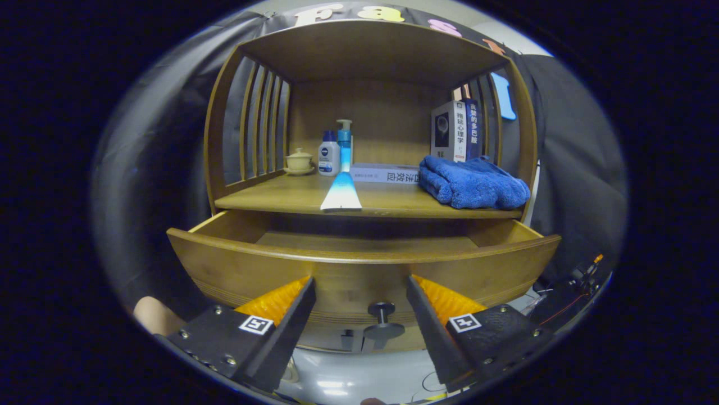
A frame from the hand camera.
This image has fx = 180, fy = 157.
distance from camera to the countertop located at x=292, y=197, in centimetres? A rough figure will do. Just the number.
27

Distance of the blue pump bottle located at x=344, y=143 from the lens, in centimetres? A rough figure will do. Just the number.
46

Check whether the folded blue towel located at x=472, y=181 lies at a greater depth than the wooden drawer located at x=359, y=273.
yes

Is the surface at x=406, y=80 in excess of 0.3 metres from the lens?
yes

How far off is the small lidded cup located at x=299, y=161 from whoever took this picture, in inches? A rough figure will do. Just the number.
18

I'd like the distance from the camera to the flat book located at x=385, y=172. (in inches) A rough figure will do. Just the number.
16

